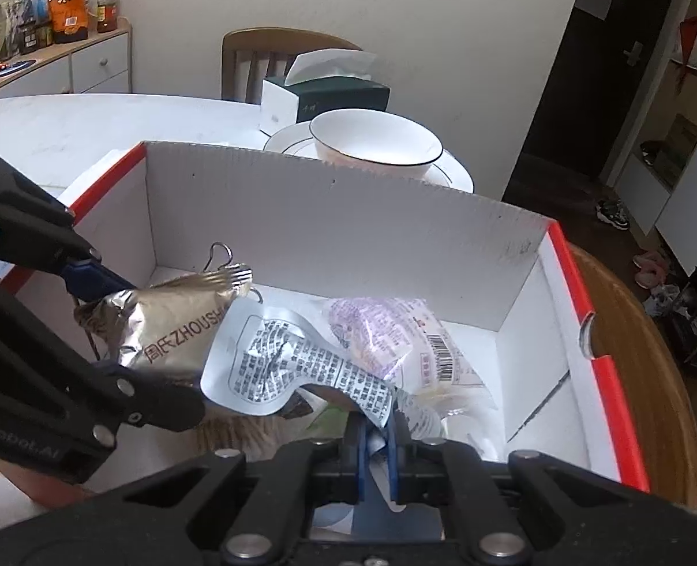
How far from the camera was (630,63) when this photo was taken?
214.0cm

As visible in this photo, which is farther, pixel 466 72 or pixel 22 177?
pixel 466 72

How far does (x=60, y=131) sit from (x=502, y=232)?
617mm

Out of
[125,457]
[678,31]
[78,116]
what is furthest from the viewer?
[678,31]

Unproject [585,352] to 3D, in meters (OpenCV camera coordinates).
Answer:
(0.115, 0.032, 0.184)

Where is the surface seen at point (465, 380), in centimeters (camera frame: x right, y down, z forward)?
(6.6, 5.5, 23.3)

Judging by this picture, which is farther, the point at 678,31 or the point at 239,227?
the point at 678,31

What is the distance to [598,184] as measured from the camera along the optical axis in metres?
2.638

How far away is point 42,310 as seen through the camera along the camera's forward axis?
0.178m

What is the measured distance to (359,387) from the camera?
136 millimetres

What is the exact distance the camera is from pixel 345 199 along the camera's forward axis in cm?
27.2

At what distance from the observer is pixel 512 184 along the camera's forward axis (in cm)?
236.0

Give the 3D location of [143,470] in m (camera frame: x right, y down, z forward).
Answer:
(-0.114, 0.099, 0.200)

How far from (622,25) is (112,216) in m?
3.069

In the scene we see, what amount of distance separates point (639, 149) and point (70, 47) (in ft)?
10.043

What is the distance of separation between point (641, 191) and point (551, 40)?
179.0cm

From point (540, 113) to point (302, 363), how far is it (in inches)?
115.85

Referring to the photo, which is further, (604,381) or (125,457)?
(125,457)

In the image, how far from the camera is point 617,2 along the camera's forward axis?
1.905 meters

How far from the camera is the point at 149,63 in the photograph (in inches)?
46.73

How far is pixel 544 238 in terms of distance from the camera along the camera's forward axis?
0.259 m

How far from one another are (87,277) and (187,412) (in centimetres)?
7.4

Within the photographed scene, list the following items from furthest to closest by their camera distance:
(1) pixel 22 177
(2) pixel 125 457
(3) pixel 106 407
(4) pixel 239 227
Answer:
(4) pixel 239 227, (2) pixel 125 457, (1) pixel 22 177, (3) pixel 106 407
